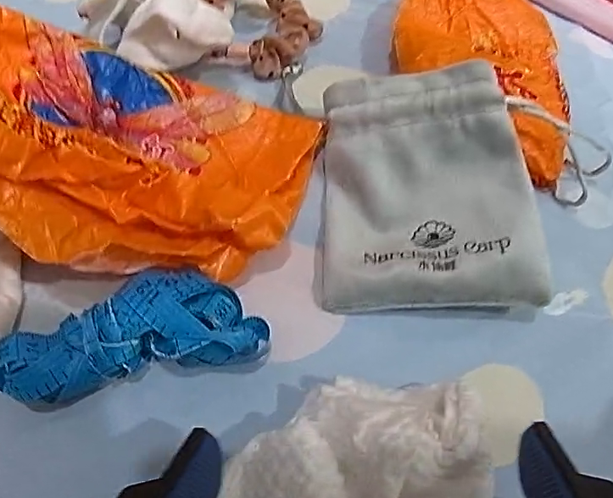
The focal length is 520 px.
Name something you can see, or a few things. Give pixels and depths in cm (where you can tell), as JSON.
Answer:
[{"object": "crumpled white tissue", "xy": [366, 480], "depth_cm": 11.2}, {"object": "smaller orange bag", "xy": [476, 31], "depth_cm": 23.9}, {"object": "beaded ring", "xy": [254, 6]}, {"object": "bunched blue tape", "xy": [127, 345], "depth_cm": 13.8}, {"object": "large orange plastic bag", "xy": [93, 150], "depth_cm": 15.7}, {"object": "grey drawstring pouch", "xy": [434, 201], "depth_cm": 17.8}]

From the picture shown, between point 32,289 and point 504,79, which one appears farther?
point 504,79

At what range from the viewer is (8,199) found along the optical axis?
0.133m

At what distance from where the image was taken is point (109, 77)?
176 millimetres

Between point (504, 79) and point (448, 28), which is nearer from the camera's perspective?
point (504, 79)

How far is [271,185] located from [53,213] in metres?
0.074

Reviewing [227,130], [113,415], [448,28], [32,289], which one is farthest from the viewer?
[448,28]

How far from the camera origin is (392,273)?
0.163m

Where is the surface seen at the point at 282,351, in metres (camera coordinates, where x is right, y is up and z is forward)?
(-0.007, -0.031, 0.157)

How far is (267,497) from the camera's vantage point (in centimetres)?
11.4

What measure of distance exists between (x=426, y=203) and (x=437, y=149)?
0.021 m

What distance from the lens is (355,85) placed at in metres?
0.194

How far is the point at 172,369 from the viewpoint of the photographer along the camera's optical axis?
5.97 inches

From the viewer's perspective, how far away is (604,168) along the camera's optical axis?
21.4 centimetres

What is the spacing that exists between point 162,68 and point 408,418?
161mm

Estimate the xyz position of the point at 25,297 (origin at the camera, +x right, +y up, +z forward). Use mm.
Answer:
(-98, -15, 163)

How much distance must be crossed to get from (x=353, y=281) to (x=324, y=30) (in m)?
0.154

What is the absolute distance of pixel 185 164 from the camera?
18.3 centimetres
